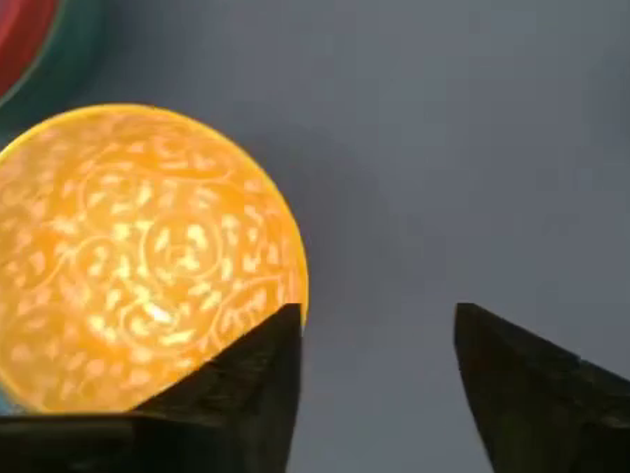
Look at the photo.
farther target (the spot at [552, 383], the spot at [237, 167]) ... the spot at [237, 167]
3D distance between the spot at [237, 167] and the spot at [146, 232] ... 6.0 cm
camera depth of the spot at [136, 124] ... 18.7 cm
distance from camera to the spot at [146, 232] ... 22.3 cm
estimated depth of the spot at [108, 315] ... 21.7 cm
